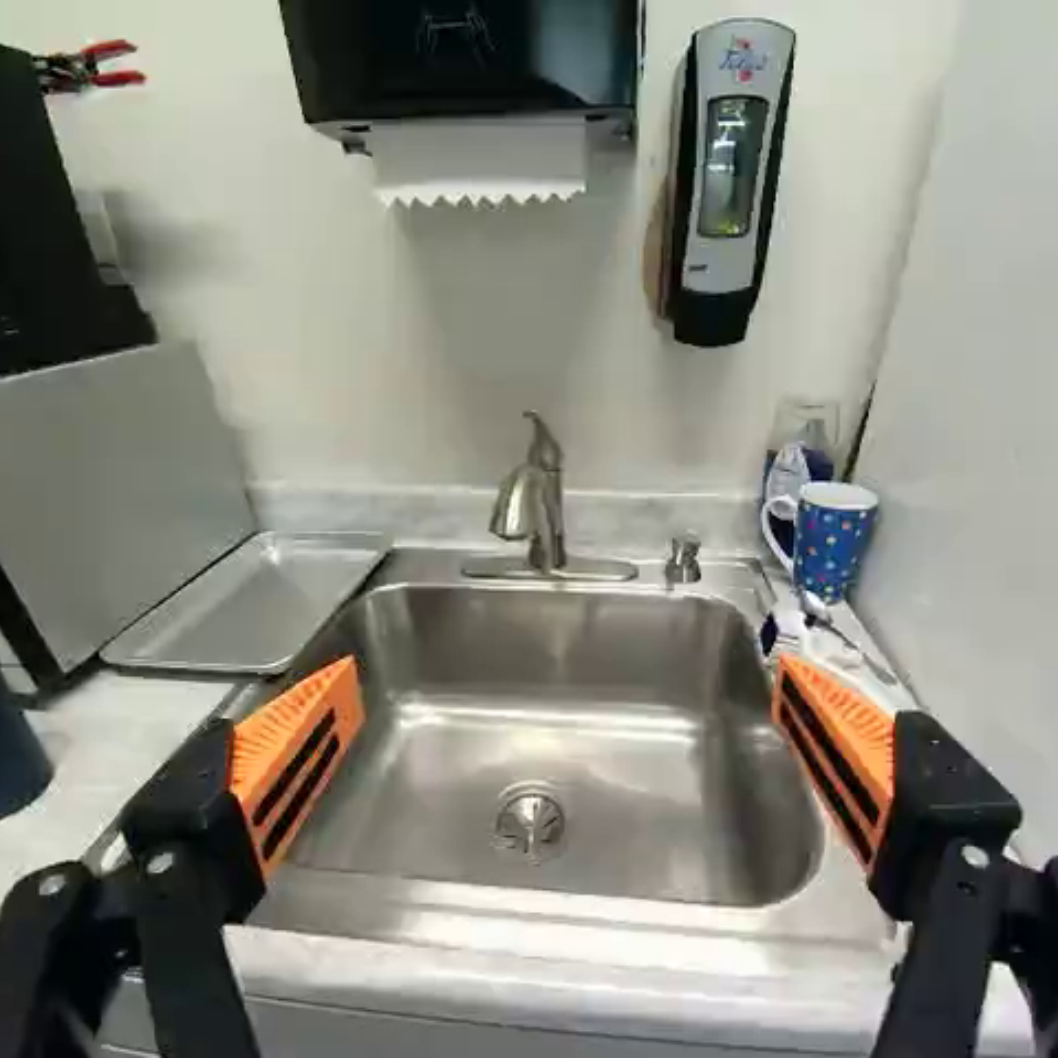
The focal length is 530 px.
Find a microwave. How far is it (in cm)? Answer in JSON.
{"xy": [49, 501], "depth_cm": 52.6}
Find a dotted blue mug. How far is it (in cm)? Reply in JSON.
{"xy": [834, 512], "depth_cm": 63.1}
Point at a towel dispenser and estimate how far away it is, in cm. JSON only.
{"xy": [373, 60], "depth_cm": 42.5}
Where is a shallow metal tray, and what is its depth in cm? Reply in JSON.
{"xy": [250, 611], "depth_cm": 70.3}
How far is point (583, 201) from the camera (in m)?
0.657
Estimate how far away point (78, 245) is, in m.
0.573
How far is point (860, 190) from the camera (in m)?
0.619
